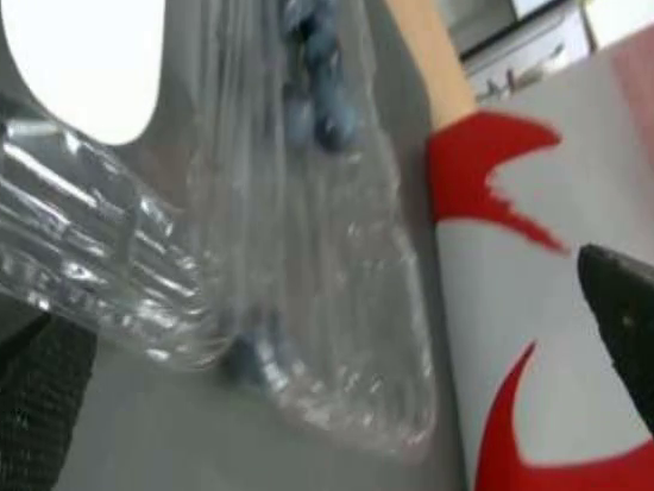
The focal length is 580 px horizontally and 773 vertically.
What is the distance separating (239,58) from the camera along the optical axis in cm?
20.1

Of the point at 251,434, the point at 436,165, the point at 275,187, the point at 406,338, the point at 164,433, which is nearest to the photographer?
the point at 164,433

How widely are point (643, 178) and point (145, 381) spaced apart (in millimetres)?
323

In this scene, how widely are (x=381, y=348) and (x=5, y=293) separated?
172 millimetres

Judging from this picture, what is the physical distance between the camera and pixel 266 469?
16.6 cm

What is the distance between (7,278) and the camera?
105mm

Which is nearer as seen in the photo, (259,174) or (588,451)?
(259,174)

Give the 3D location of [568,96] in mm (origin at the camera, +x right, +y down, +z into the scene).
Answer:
(169, -79, 417)

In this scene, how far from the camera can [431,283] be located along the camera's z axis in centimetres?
38.4

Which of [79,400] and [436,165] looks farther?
[436,165]

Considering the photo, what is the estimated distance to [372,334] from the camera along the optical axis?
247 millimetres

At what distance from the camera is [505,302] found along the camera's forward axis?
14.51 inches

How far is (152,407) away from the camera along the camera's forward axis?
132 mm

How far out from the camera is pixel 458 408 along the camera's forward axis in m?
0.36

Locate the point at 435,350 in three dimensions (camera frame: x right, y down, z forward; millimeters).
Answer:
(64, 47, 353)

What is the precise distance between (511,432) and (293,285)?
0.19 meters

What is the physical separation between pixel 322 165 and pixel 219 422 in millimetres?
114

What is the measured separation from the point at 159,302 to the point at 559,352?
10.38 inches

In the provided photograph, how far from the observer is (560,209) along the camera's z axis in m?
0.37

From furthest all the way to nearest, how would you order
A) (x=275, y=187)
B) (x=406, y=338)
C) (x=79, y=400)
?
(x=406, y=338)
(x=275, y=187)
(x=79, y=400)

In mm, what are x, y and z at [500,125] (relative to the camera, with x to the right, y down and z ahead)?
(127, -67, 438)

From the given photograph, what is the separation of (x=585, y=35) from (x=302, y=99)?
10.083ft

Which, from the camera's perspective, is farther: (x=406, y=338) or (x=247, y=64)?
(x=406, y=338)
